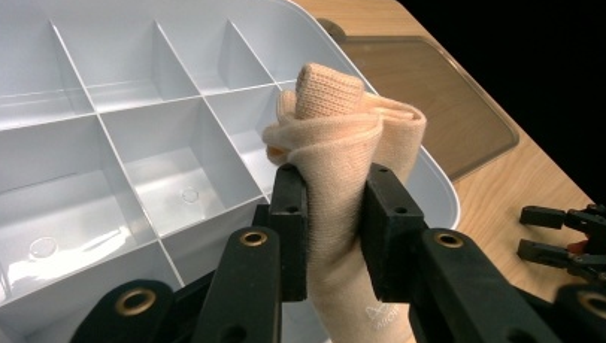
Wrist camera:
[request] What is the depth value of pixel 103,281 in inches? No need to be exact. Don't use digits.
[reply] Six inches.
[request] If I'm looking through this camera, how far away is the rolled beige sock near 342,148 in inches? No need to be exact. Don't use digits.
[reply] Three inches.
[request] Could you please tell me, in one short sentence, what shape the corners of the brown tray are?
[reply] The corners of the brown tray are rounded.
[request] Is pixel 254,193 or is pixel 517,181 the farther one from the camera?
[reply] Pixel 517,181.
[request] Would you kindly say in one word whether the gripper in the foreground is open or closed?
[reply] Closed
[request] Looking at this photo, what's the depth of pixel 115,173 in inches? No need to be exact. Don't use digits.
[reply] Seven inches.
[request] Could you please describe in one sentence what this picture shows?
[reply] A black gripper holds a folded beige knitted sock over a pale plastic organizer with compartments, with a brown tray on a wooden table and part of another black gripper visible to the right.
